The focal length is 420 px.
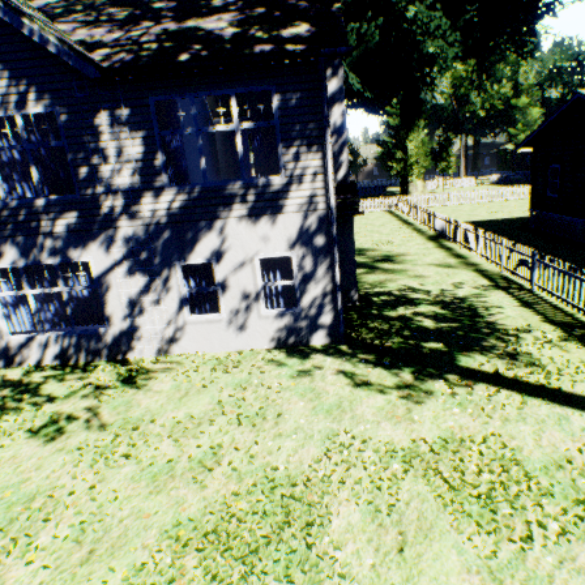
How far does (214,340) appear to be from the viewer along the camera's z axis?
11304 millimetres

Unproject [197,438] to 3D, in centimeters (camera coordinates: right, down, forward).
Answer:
(-170, 264, 770)

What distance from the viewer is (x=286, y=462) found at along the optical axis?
22.2 feet

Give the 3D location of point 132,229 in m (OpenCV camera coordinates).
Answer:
(-3.93, -1.57, 10.59)

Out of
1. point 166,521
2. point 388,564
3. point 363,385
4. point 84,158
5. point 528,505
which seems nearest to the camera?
point 388,564

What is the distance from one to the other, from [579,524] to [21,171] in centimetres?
1300

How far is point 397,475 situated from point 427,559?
1.40 meters

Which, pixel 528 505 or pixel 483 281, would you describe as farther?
pixel 483 281

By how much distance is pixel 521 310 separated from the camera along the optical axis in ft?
39.0

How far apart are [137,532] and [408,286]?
39.3 feet

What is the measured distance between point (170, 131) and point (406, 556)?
31.0 feet

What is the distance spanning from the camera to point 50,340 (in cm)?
1163

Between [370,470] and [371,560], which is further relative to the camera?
[370,470]

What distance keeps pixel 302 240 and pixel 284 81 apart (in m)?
3.60

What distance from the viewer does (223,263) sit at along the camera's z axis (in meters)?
10.7

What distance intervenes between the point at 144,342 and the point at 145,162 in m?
4.65

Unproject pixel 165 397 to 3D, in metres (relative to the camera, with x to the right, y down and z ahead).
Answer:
(-2.75, 2.30, 9.31)

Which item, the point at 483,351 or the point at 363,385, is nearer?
the point at 363,385

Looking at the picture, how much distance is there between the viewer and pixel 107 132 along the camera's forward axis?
9.94 meters

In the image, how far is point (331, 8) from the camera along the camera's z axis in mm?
9829

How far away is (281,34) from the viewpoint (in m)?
9.36

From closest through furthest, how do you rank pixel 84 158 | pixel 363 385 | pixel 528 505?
pixel 528 505 < pixel 363 385 < pixel 84 158

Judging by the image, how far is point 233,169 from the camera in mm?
19709
